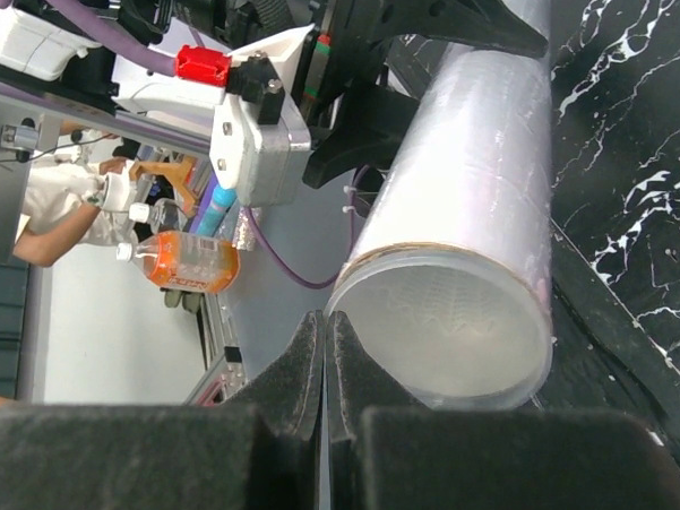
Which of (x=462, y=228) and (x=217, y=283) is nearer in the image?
(x=462, y=228)

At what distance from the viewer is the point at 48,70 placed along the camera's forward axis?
43.8cm

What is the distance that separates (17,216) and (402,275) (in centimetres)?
101.9

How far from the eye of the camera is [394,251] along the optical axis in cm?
14.2

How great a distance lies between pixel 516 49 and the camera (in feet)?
0.81

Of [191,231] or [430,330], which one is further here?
[191,231]

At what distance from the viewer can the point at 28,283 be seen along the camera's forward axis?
2.33 meters

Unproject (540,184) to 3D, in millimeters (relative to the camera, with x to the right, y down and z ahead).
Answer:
(72, -25, 177)

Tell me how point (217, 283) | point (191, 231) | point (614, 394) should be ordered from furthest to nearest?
point (191, 231) → point (217, 283) → point (614, 394)

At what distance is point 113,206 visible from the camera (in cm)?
134.1

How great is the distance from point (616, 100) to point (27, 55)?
49.1 cm

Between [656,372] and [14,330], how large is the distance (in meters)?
2.52

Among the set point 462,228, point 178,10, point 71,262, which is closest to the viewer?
point 462,228

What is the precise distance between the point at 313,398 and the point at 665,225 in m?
0.36

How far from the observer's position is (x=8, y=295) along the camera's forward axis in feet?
7.39

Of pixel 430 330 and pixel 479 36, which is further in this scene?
pixel 479 36

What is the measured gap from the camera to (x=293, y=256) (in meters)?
0.76

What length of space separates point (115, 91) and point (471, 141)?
0.42m

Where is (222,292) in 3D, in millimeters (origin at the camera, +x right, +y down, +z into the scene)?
(-228, 72, 944)

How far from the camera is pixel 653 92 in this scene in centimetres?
37.2

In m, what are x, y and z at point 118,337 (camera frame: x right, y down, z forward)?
(-1.107, 0.413, 2.413)

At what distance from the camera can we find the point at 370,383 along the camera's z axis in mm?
89

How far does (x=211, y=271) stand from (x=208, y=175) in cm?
26.0
